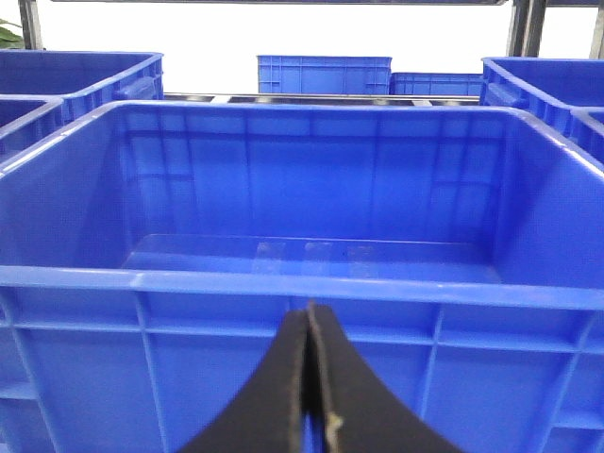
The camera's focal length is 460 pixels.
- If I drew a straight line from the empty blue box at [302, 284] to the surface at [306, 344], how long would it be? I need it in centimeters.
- 12.1 cm
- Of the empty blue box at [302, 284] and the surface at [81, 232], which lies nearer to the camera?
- the empty blue box at [302, 284]
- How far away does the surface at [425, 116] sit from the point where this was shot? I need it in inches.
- 18.8 in
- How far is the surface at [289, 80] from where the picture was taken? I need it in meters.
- 1.516 m
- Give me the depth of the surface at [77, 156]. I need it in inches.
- 16.3 in
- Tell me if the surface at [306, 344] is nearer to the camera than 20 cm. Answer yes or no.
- yes
